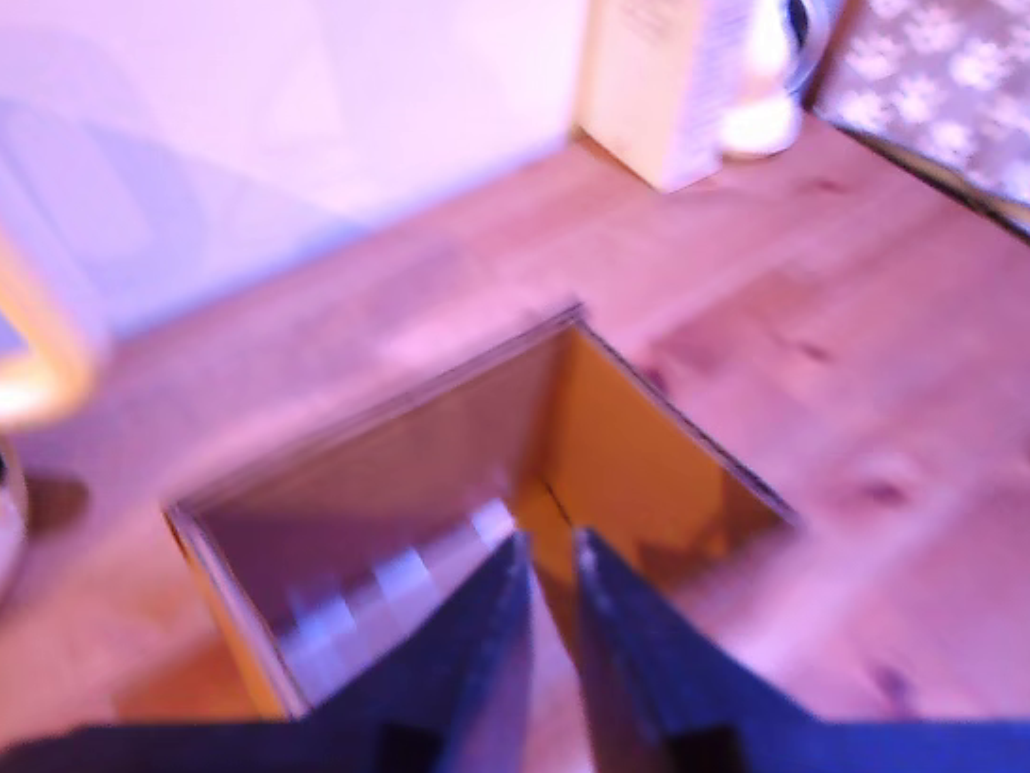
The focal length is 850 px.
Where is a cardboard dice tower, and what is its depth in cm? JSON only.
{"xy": [325, 549], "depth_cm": 33.0}
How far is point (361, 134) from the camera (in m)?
0.554
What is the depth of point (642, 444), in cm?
30.7
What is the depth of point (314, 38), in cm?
48.5
